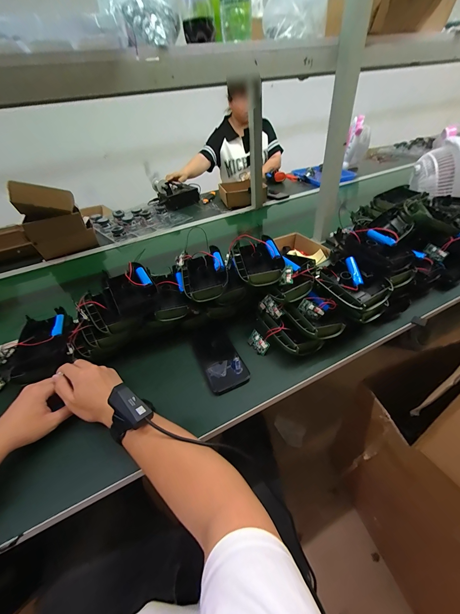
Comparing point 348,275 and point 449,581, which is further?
point 449,581

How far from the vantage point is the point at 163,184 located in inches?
46.21

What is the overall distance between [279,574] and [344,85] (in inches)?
35.14

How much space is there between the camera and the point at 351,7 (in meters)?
0.530

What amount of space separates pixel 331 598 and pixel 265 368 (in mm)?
790

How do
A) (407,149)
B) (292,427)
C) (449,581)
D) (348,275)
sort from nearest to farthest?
1. (348,275)
2. (449,581)
3. (292,427)
4. (407,149)

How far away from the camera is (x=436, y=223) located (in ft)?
2.060

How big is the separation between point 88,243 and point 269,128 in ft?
4.387

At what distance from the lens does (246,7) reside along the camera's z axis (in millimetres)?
514

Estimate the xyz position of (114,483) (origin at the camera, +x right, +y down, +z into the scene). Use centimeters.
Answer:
(-17.2, 26.2, 37.0)

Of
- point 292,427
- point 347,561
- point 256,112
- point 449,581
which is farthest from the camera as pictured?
point 292,427

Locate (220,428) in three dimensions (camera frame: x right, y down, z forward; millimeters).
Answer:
(-17, 206, 421)

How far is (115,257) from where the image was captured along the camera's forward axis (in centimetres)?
102.1

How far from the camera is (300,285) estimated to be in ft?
1.620

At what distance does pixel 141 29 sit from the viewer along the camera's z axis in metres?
0.437

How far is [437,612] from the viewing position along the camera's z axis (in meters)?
0.626

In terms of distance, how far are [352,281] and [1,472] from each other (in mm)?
661

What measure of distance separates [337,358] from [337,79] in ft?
2.192

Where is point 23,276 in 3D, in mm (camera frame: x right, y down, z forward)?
(-769, -115, 930)

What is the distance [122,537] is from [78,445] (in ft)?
0.668

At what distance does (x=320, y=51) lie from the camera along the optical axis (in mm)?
559

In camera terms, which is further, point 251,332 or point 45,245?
point 45,245

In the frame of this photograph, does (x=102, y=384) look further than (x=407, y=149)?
No
